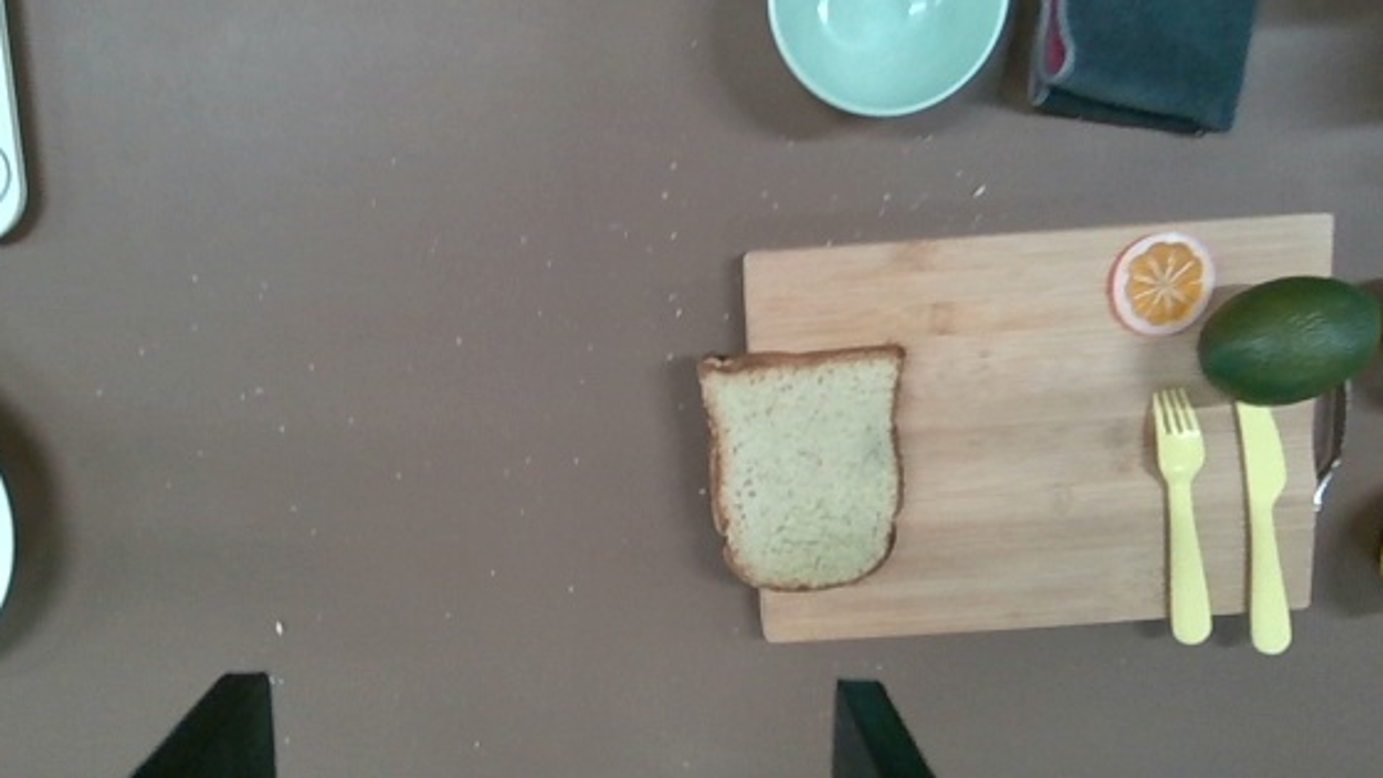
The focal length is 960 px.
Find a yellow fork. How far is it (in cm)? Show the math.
Location: (1181, 450)
Edges: (1175, 388), (1195, 642)
Size in pixels = √((1195 - 1175)² + (642 - 388)²) = 255 px
True size ≈ 15.6 cm
Distance = focal length × true size / size in pixels = 960 × 15.6 / 255 = 58.7 cm
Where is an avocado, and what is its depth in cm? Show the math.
Location: (1287, 339)
Edges: (1279, 281), (1303, 397)
Size in pixels = √((1303 - 1279)² + (397 - 281)²) = 118 px
True size ≈ 6.1 cm
Distance = focal length × true size / size in pixels = 960 × 6.1 / 118 = 49.6 cm
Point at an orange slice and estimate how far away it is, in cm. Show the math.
Location: (1159, 282)
Edges: (1110, 284), (1213, 284)
Size in pixels = 1213 - 1110 = 103 px
True size ≈ 5.8 cm
Distance = focal length × true size / size in pixels = 960 × 5.8 / 103 = 54.1 cm
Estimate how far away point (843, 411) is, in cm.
53.6
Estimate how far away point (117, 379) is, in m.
0.579
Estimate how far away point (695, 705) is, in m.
0.609
